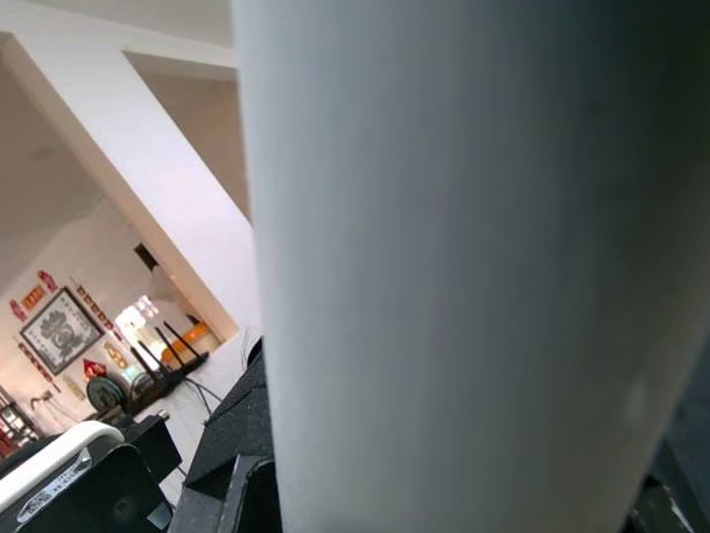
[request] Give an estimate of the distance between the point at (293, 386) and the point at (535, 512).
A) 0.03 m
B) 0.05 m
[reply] A) 0.03 m
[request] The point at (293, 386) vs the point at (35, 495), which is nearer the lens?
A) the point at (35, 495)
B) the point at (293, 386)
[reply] B) the point at (293, 386)
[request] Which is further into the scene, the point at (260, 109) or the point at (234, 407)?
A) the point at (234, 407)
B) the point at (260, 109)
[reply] A) the point at (234, 407)
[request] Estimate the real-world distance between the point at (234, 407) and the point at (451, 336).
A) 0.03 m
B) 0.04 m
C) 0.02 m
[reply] B) 0.04 m
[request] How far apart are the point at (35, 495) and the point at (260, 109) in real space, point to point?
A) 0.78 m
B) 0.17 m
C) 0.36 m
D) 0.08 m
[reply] B) 0.17 m
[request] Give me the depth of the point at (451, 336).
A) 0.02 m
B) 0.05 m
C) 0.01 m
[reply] B) 0.05 m
